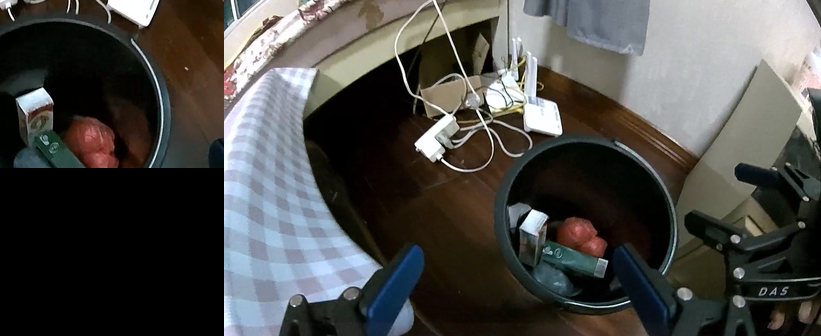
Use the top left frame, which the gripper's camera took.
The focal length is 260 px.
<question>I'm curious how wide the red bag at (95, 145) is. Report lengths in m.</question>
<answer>About 0.07 meters</answer>
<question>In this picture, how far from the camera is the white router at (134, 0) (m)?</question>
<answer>About 0.61 meters</answer>
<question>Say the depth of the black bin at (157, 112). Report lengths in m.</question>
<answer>About 0.24 meters</answer>
